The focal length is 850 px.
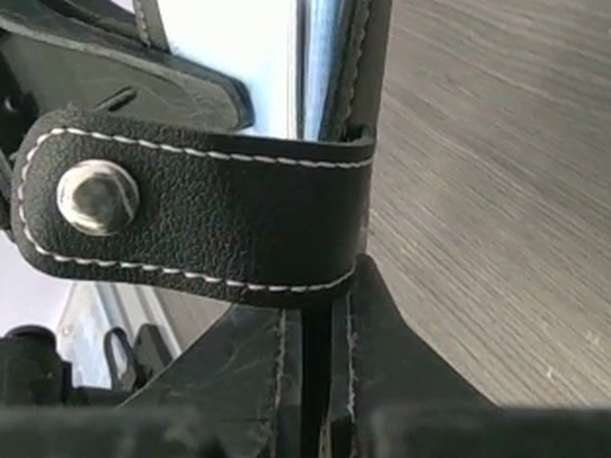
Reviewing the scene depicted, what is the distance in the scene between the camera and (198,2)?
23.1 centimetres

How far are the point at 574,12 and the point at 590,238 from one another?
0.094m

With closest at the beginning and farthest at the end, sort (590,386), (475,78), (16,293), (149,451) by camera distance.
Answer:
(149,451) → (590,386) → (475,78) → (16,293)

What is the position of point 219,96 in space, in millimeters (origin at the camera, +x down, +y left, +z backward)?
(-36, 23, -227)

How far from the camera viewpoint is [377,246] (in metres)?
0.412

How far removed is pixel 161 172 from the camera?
10.0cm

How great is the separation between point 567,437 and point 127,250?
0.248 feet

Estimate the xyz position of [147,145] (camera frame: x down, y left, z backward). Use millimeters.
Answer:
(-10, 19, -100)

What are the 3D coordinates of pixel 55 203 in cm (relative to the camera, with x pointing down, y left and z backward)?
(-0.3, 2.9, -10.1)

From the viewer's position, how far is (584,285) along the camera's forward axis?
0.975 feet

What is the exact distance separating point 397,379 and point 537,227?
0.818ft

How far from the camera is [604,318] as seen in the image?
0.941 ft

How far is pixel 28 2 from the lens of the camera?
0.249m

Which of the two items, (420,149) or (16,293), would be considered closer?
(420,149)

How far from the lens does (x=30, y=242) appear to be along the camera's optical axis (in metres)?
0.102

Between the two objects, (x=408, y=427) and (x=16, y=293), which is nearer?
(x=408, y=427)

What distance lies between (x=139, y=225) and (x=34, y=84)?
0.566 ft

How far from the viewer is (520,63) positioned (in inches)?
13.73

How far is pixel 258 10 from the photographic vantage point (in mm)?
215

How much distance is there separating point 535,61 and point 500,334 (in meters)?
0.112

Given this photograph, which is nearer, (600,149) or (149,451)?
(149,451)

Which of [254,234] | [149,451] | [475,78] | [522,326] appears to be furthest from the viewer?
[475,78]
